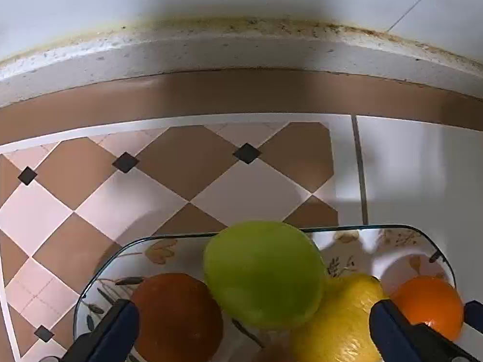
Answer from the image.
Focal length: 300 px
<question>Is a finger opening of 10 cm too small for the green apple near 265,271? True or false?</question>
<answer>false</answer>
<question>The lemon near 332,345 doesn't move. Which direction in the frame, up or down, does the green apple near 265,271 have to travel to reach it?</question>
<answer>down</answer>
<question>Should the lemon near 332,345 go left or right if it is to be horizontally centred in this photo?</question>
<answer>left</answer>
